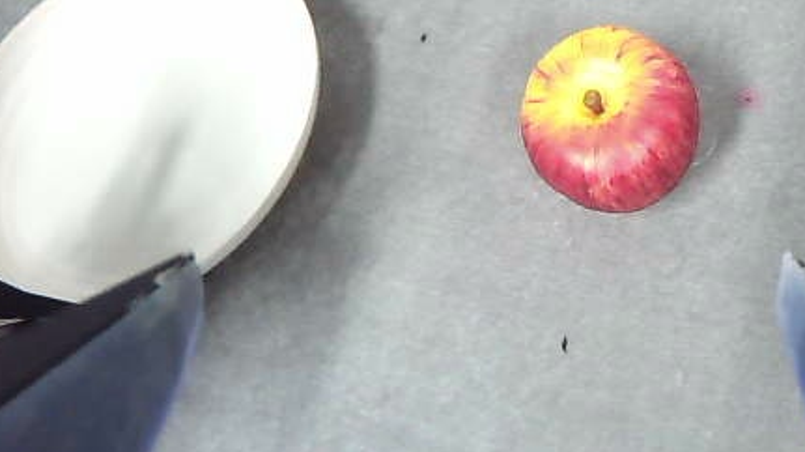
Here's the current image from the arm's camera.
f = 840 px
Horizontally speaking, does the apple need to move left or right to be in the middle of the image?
Left

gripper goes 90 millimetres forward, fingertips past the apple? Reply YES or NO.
NO

